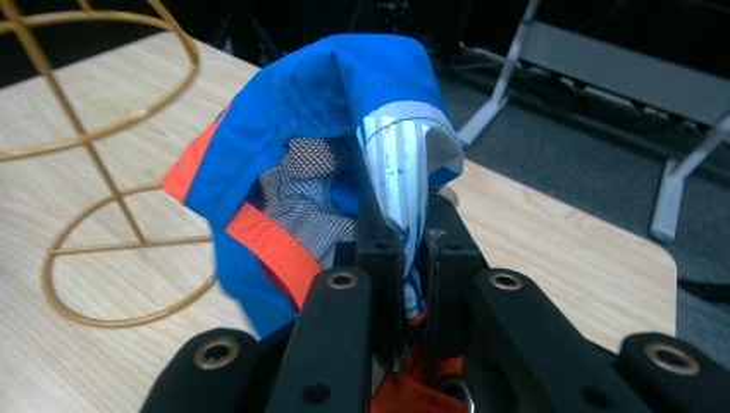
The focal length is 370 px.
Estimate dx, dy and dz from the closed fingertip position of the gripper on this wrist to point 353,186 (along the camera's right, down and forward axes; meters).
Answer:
(-0.013, -0.017, 0.037)

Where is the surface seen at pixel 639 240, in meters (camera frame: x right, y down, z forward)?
(0.303, 0.036, 0.406)

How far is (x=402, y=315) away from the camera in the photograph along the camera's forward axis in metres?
0.084

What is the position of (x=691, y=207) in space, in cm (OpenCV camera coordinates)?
(117.9, -0.1, 133.3)

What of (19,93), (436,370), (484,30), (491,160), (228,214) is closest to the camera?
(436,370)

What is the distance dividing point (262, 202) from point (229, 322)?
0.646ft

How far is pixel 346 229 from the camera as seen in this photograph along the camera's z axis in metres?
0.153

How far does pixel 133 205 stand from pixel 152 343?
15.6 cm

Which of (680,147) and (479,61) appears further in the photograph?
(479,61)

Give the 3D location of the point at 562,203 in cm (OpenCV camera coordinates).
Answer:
(23.1, -0.4, 43.3)

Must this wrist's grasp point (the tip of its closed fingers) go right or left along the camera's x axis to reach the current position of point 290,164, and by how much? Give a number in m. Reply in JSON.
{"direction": "left", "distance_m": 0.036}

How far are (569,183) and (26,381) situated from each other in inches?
59.96

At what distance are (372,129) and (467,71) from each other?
2028 mm

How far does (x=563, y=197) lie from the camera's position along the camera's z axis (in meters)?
1.335

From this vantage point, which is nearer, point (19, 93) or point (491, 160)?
point (19, 93)

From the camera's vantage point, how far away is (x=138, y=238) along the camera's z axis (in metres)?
0.333

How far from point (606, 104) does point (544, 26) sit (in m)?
0.650

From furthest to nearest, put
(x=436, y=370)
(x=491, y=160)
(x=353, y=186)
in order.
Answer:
1. (x=491, y=160)
2. (x=353, y=186)
3. (x=436, y=370)

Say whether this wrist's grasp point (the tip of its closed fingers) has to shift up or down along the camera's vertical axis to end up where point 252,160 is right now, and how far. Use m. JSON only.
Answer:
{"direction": "up", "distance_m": 0.023}

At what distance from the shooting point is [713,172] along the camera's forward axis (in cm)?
148.4

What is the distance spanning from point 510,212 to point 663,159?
1.587 m

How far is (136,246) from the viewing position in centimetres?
34.3

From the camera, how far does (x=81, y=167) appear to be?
0.406m

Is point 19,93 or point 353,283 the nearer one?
point 353,283

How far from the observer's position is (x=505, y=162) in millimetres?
1440

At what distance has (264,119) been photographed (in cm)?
11.9

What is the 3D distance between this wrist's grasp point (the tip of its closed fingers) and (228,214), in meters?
0.055
